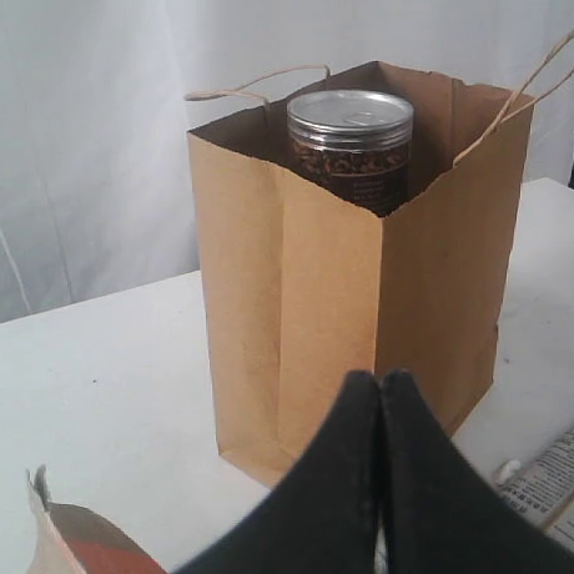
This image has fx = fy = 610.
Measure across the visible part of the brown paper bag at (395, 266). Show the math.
Actual size ≈ 22.6 cm
Opposite edges: (202, 285), (509, 256)
Apparent size = √((509 − 202)² + (285 − 256)²) = 308 px
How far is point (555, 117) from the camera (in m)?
1.018
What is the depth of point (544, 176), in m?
1.069
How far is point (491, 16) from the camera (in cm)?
87.7
